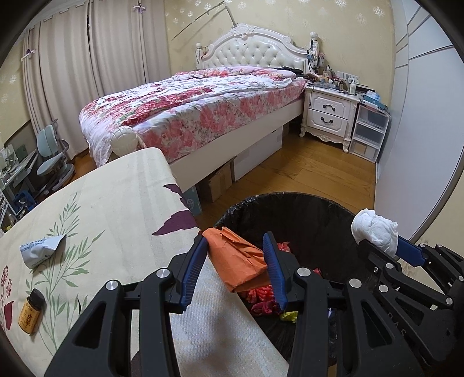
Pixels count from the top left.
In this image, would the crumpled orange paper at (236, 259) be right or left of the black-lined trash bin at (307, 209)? left
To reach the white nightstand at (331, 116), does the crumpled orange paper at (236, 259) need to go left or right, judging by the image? right
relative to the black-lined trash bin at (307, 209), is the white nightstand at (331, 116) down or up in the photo up
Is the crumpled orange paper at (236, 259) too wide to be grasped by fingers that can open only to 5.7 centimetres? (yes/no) No
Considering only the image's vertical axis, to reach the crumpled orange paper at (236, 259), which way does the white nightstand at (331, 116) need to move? down
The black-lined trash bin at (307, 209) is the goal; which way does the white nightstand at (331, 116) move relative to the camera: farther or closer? closer
